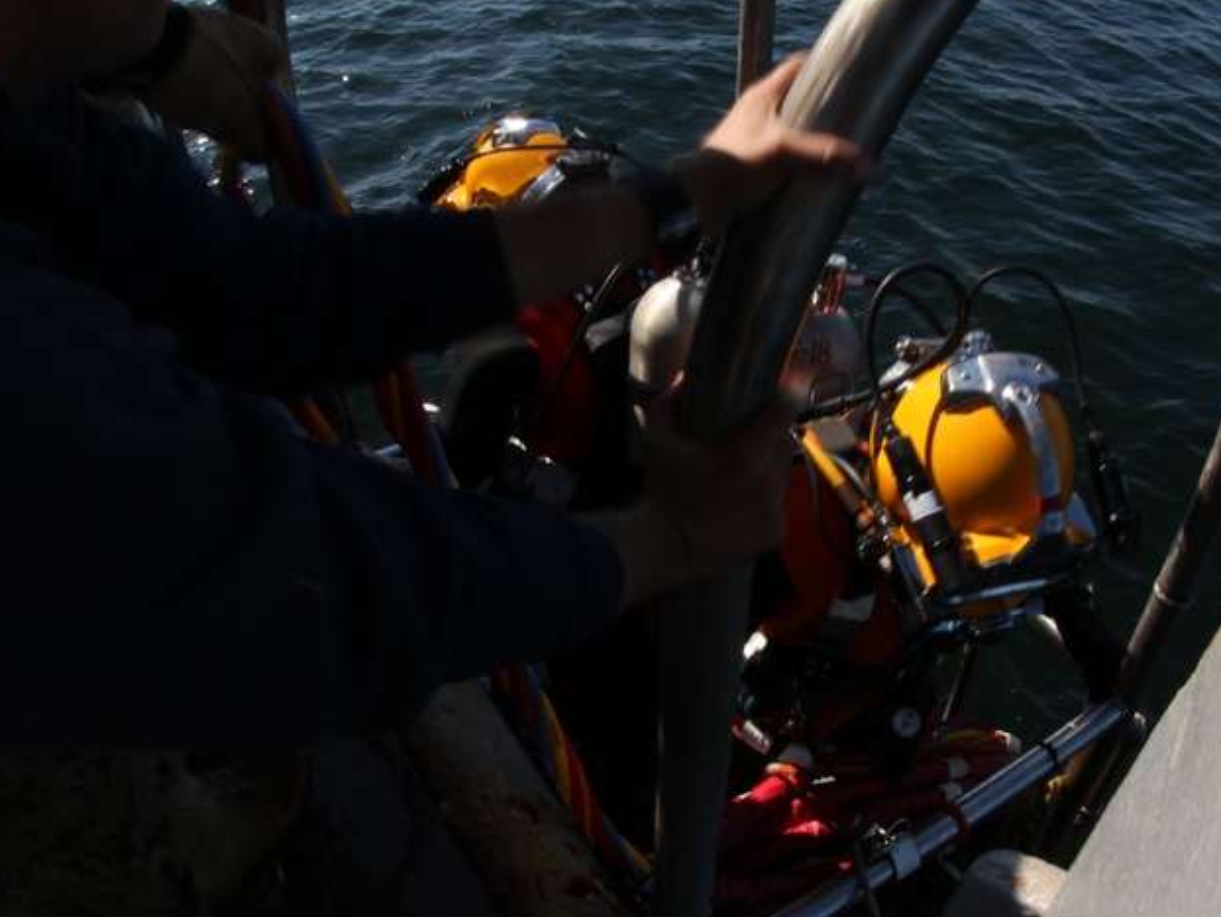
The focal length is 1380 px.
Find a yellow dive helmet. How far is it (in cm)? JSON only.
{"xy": [988, 456], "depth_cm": 146.5}
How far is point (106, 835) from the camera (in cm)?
88.3
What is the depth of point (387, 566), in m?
0.614
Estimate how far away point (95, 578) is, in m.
0.548
